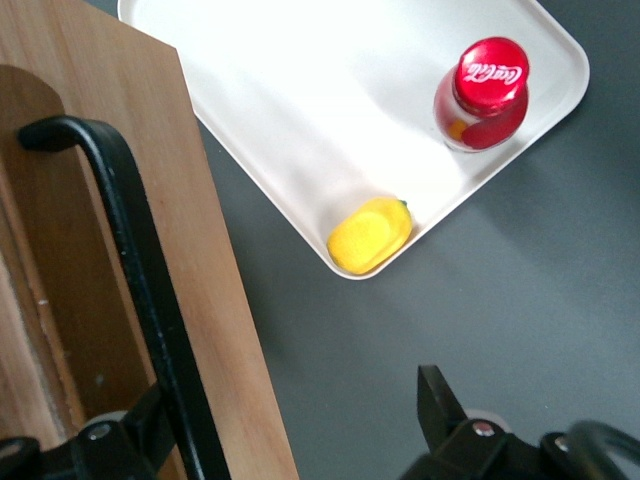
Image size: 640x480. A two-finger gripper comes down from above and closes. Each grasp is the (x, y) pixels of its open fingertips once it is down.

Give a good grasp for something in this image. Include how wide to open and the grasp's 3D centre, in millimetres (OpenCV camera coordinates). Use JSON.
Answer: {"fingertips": [[430, 76], [527, 128]], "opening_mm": 58, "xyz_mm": [82, -74, 203]}

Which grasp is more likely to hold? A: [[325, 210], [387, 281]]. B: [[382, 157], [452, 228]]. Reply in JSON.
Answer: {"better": "A", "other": "misses"}

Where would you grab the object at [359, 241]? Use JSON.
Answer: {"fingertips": [[348, 202], [396, 262]]}

